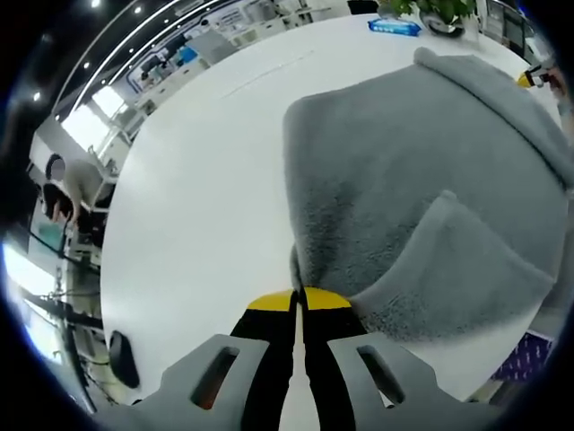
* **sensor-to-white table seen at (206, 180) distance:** 221mm.
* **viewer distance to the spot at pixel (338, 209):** 141mm.
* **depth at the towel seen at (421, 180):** 126mm.
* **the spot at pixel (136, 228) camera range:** 242mm.
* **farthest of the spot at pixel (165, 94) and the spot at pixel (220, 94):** The spot at pixel (165, 94).
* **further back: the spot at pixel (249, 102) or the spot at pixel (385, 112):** The spot at pixel (249, 102).
